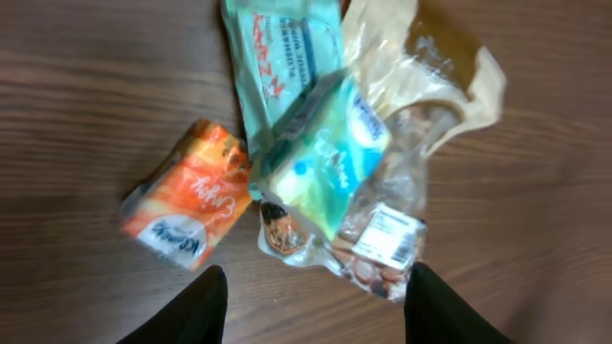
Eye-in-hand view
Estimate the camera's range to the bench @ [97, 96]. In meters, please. 0.169 m.
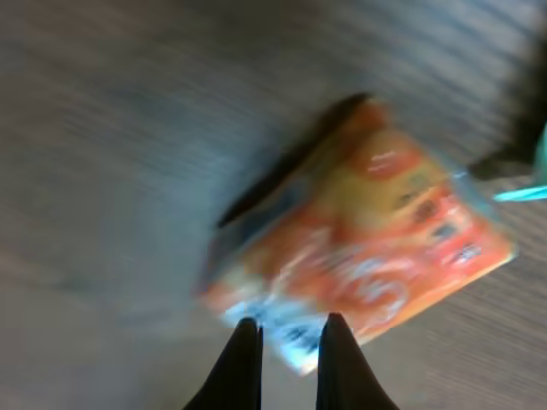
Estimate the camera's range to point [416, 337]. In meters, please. 0.151 m.
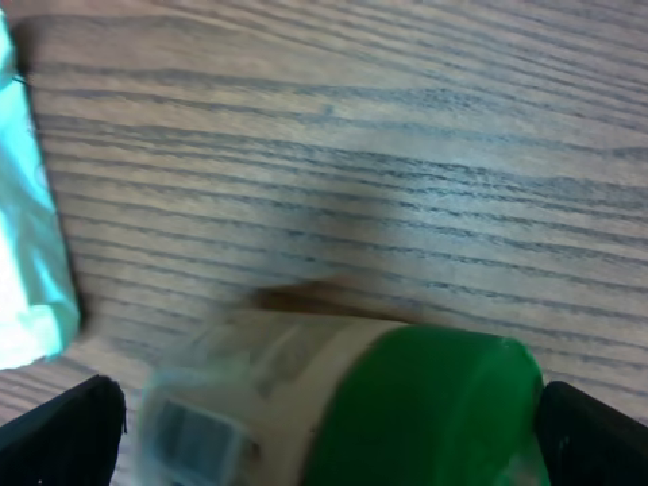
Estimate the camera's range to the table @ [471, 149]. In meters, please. 0.149 m.
